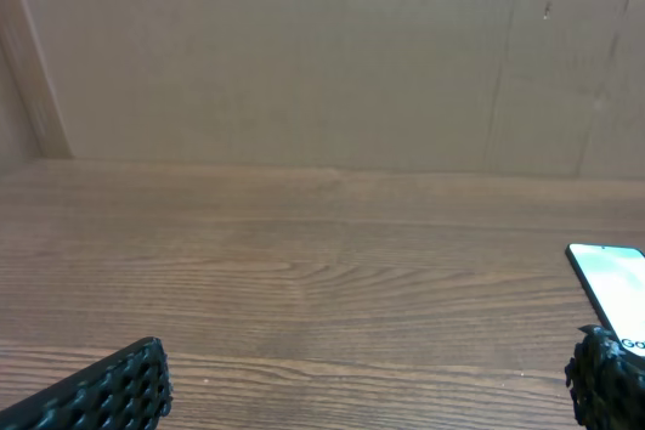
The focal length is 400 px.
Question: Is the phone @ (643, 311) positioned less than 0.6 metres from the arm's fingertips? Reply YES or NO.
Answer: YES

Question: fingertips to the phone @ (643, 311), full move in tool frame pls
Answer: right: 0.246 metres, down: 0.149 metres, forward: 0.199 metres

